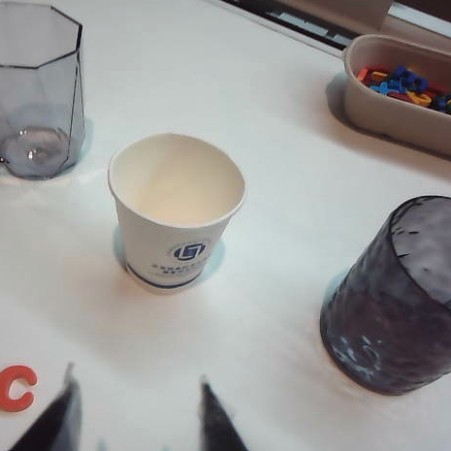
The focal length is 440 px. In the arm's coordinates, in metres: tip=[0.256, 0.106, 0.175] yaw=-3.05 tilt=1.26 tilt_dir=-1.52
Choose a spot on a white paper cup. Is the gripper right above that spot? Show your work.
White paper cup: at (177, 189)
Spot straight below the gripper: below the image
Gap right in the image ≈ 0.018 m
Gap up in the image ≈ 0.165 m
Image right, in the arm's axes = (cos(yaw), sin(yaw)) = (cos(-3.05), sin(-3.05)) = (-0.996, -0.091)
Image up, in the arm's axes = (-sin(yaw), cos(yaw)) = (0.091, -0.996)
Move = gap right * image right + gap up * image up = 0.018 * (-0.996, -0.091) + 0.165 * (0.091, -0.996) = (-0.003, -0.166) m
Target = tip + move = (0.256, 0.106) + (-0.003, -0.166) = (0.253, -0.060) m
Distance to move = sqrt((-0.003)^2 + (-0.166)^2) = 0.166 m
Lined up (within 0.02 m)? 0.166 >= 0.02, so no
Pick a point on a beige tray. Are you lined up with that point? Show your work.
Beige tray: at (432, 130)
Spot straight below the gripper: below the image
Gap right in the image ≈ 0.238 m
Gap up in the image ≈ 0.277 m
Image right, in the arm's axes = (cos(yaw), sin(yaw)) = (cos(-3.05), sin(-3.05)) = (-0.996, -0.091)
Image up, in the arm's axes = (-sin(yaw), cos(yaw)) = (0.091, -0.996)
Move = gap right * image right + gap up * image up = 0.238 * (-0.996, -0.091) + 0.277 * (0.091, -0.996) = (-0.212, -0.298) m
Target = tip + move = (0.256, 0.106) + (-0.212, -0.298) = (0.044, -0.192) m
Distance to move = sqrt((-0.212)^2 + (-0.298)^2) = 0.366 m
Lined up (within 0.02 m)? 0.366 >= 0.02, so no
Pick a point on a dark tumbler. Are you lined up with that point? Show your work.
Dark tumbler: at (402, 320)
Spot straight below the gripper: below the image
Gap right in the image ≈ 0.125 m
Gap up in the image ≈ 0.069 m
Image right, in the arm's axes = (cos(yaw), sin(yaw)) = (cos(-3.05), sin(-3.05)) = (-0.996, -0.091)
Image up, in the arm's axes = (-sin(yaw), cos(yaw)) = (0.091, -0.996)
Move = gap right * image right + gap up * image up = 0.125 * (-0.996, -0.091) + 0.069 * (0.091, -0.996) = (-0.118, -0.080) m
Target = tip + move = (0.256, 0.106) + (-0.118, -0.080) = (0.138, 0.026) m
Distance to move = sqrt((-0.118)^2 + (-0.080)^2) = 0.143 m
Lined up (within 0.02 m)? 0.143 >= 0.02, so no
